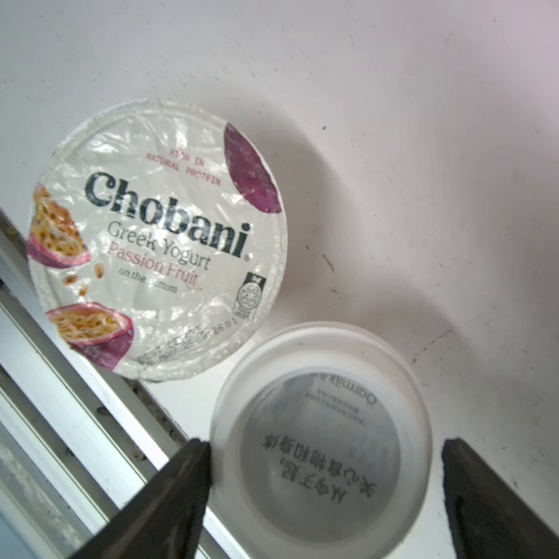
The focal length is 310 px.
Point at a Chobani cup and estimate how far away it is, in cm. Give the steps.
Pixel: (157, 243)
Edge pixels: (30, 223), (285, 257)
Size in the image = √((285 - 30)² + (257 - 223)²) = 257 px
True size ≈ 9.2 cm
Depth = focal length × true size / size in the image = 310 × 9.2 / 257 = 11.1 cm
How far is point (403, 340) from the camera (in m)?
0.17
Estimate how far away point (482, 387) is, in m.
0.17
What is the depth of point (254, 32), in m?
0.16
